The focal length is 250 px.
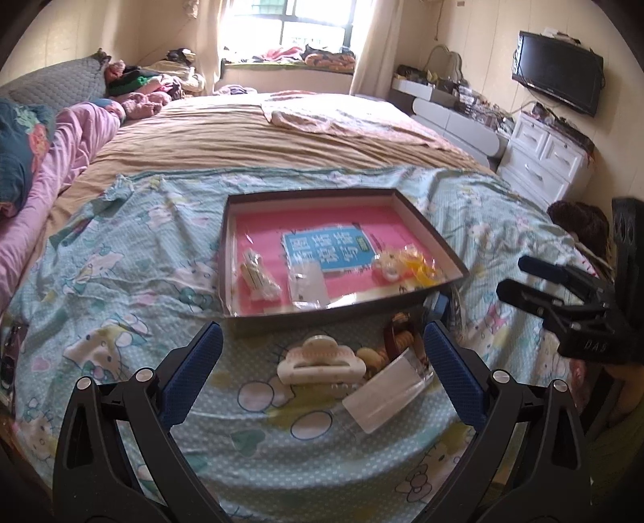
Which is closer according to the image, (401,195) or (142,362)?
(142,362)

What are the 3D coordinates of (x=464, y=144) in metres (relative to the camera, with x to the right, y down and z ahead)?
(1.095, -0.866, 1.534)

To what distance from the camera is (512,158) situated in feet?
3.812

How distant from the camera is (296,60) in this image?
2.136 m

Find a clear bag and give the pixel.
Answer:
(388,392)

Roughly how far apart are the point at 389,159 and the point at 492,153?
4.051ft

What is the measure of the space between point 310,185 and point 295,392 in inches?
15.40

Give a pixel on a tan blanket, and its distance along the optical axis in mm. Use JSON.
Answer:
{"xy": [262, 141], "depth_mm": 654}

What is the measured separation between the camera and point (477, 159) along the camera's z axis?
141.6 cm

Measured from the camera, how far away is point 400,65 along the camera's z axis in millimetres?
2168

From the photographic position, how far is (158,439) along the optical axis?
39 millimetres

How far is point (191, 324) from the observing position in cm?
23.3

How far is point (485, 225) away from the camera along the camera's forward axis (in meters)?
0.443

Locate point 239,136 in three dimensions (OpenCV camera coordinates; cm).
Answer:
(-25.5, -37.5, 67.8)

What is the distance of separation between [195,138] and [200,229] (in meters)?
0.522

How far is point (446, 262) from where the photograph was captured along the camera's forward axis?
33.4 centimetres

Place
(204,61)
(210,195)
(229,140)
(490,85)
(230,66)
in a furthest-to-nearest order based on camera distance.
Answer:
(230,66) > (204,61) > (490,85) > (229,140) > (210,195)

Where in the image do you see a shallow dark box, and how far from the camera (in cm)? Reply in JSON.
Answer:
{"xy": [435, 235], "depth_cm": 35.6}

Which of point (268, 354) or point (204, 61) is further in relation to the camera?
point (204, 61)

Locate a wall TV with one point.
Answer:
(559, 76)

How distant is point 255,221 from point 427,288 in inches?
10.48
